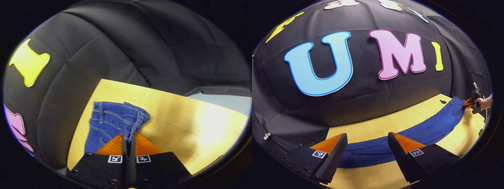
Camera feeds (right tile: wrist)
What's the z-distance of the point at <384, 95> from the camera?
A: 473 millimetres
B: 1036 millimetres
A
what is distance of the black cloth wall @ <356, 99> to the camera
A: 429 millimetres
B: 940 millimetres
A
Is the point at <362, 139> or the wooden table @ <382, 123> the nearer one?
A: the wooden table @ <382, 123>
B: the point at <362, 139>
B
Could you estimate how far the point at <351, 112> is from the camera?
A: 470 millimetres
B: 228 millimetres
A
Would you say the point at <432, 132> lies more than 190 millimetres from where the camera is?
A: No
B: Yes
B
